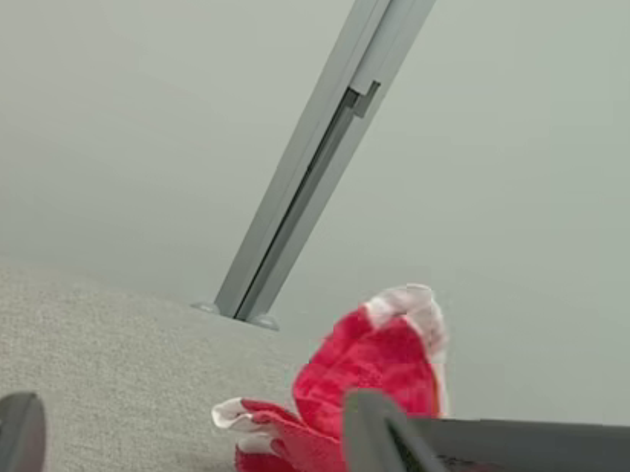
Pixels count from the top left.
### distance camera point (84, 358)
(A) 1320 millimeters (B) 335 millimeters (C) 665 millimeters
B

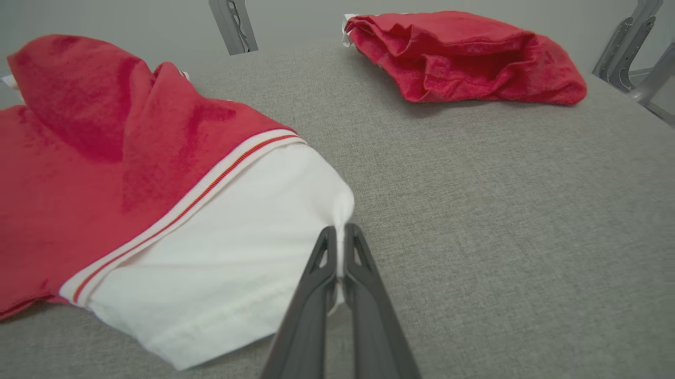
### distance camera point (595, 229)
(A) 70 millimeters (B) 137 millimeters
B

